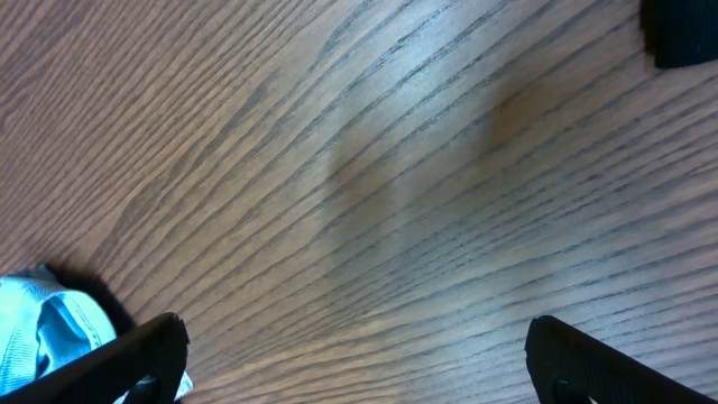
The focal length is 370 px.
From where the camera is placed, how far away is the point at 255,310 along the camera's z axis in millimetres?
207

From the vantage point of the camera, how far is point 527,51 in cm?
12.8

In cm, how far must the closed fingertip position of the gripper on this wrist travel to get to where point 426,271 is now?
8.1

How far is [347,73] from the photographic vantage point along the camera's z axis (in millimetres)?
149

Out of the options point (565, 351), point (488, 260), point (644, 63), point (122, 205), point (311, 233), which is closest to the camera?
point (565, 351)

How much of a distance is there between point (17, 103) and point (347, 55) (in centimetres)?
20.1

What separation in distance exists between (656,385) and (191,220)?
0.651ft

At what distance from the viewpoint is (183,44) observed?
16.6 centimetres

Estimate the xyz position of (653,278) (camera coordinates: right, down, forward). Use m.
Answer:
(0.117, 0.031, 0.141)

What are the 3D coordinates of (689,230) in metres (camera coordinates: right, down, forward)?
(0.123, 0.011, 0.132)

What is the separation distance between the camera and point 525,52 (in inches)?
5.06

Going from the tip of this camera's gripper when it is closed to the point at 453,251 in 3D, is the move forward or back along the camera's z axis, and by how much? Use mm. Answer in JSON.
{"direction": "forward", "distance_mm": 67}

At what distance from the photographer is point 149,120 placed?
0.185m

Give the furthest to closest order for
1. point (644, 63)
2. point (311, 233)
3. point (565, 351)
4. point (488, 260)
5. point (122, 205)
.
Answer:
point (122, 205)
point (311, 233)
point (488, 260)
point (644, 63)
point (565, 351)

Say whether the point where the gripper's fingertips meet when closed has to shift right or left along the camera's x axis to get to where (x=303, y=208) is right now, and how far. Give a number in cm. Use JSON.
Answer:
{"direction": "left", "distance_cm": 2.5}

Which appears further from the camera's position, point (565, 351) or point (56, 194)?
point (56, 194)

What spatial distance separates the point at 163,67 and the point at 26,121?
109 millimetres

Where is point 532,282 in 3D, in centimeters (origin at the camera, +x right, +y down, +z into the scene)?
(7.6, 3.5, 15.6)

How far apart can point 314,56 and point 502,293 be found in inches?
5.14

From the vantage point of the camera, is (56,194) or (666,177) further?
(56,194)

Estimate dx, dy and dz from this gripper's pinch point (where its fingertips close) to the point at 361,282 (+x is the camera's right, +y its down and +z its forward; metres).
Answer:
(0.003, 0.006, 0.086)

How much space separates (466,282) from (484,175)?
50mm

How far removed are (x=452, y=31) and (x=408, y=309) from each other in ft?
0.406

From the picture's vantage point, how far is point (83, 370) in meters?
0.062

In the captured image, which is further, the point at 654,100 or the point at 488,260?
the point at 488,260

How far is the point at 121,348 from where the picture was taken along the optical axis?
0.071m

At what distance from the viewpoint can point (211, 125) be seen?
175 mm
